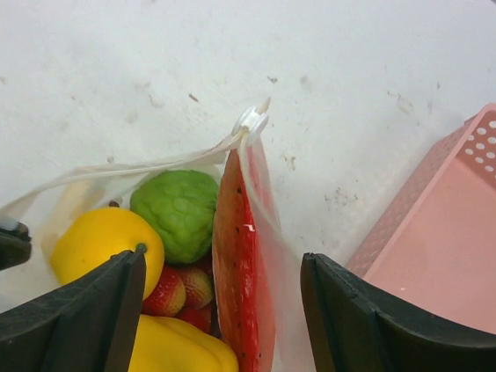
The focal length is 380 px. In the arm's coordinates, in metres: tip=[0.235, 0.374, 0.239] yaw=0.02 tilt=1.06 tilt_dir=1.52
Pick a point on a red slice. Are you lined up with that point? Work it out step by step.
Red slice: at (241, 285)
Where the gripper would land if lowered straight down: (200, 268)
Error right in the image ~ 0.021 m
Error up in the image ~ -0.011 m
Image right, in the arm's axes = (cos(yaw), sin(yaw)) = (cos(0.02), sin(0.02)) = (1.000, 0.020)
Image up, in the arm's axes = (-sin(yaw), cos(yaw)) = (-0.020, 1.000)
Move = error right * image right + error up * image up = 0.021 * (1.000, 0.020) + (-0.011) * (-0.020, 1.000) = (0.021, -0.011) m
Goal = tip + move = (0.235, 0.374) + (0.021, -0.011) = (0.256, 0.363) m
Distance to move = sqrt(0.021**2 + (-0.011)**2) = 0.024 m
Lined up (within 0.02 m)? 0.024 >= 0.02, so no
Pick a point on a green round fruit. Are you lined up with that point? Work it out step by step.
Green round fruit: at (173, 201)
Where the gripper would land if lowered straight down: (200, 268)
Error right in the image ~ -0.020 m
Error up in the image ~ 0.045 m
Image right, in the arm's axes = (cos(yaw), sin(yaw)) = (cos(0.02), sin(0.02)) = (1.000, 0.020)
Image up, in the arm's axes = (-sin(yaw), cos(yaw)) = (-0.020, 1.000)
Move = error right * image right + error up * image up = -0.020 * (1.000, 0.020) + 0.045 * (-0.020, 1.000) = (-0.021, 0.045) m
Goal = tip + move = (0.235, 0.374) + (-0.021, 0.045) = (0.214, 0.419) m
Distance to move = sqrt((-0.021)**2 + 0.045**2) = 0.050 m
Lined up (within 0.02 m)? 0.050 >= 0.02, so no
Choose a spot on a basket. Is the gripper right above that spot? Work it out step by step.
Basket: at (482, 248)
Where the gripper would land if lowered straight down: (200, 268)
Error right in the image ~ 0.322 m
Error up in the image ~ 0.026 m
Image right, in the arm's axes = (cos(yaw), sin(yaw)) = (cos(0.02), sin(0.02)) = (1.000, 0.020)
Image up, in the arm's axes = (-sin(yaw), cos(yaw)) = (-0.020, 1.000)
Move = error right * image right + error up * image up = 0.322 * (1.000, 0.020) + 0.026 * (-0.020, 1.000) = (0.321, 0.032) m
Goal = tip + move = (0.235, 0.374) + (0.321, 0.032) = (0.556, 0.406) m
Distance to move = sqrt(0.321**2 + 0.032**2) = 0.323 m
Lined up (within 0.02 m)? 0.323 >= 0.02, so no
